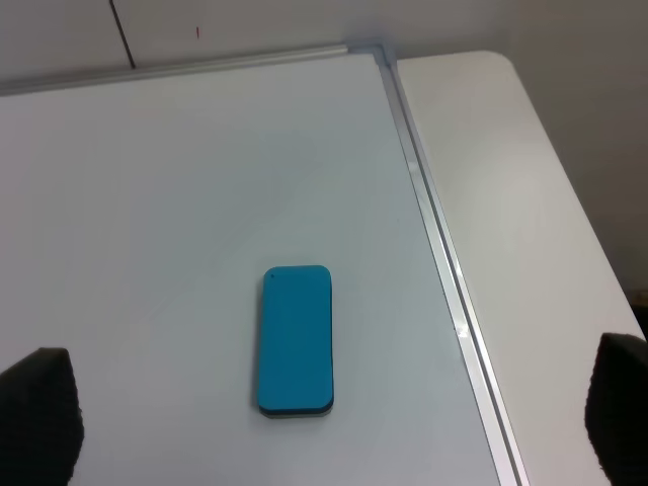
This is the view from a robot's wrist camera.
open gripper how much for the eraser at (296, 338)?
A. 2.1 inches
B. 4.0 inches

A

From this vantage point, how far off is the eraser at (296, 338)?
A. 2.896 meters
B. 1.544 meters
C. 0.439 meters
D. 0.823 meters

C

